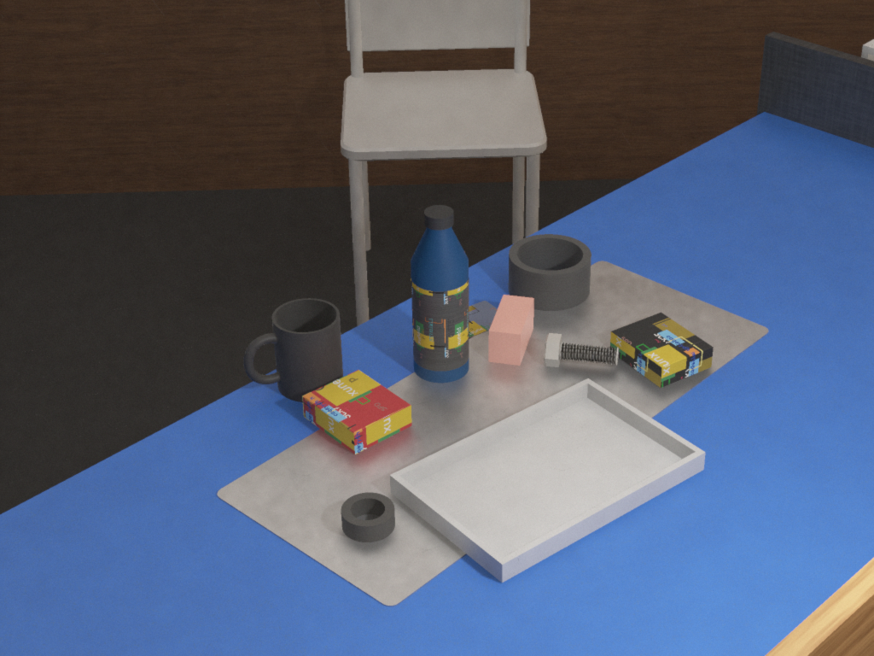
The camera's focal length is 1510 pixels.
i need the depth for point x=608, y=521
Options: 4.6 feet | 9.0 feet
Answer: 4.6 feet
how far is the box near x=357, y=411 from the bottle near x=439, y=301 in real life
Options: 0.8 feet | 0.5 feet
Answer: 0.5 feet
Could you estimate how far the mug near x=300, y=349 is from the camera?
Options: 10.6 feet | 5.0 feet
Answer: 5.0 feet
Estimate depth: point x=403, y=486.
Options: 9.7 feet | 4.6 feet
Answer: 4.6 feet
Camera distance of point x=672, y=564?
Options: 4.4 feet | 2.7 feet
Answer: 4.4 feet
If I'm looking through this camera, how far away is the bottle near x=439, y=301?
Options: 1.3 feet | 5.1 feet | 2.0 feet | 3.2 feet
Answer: 5.1 feet
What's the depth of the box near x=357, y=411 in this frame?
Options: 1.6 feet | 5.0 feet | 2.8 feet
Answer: 5.0 feet
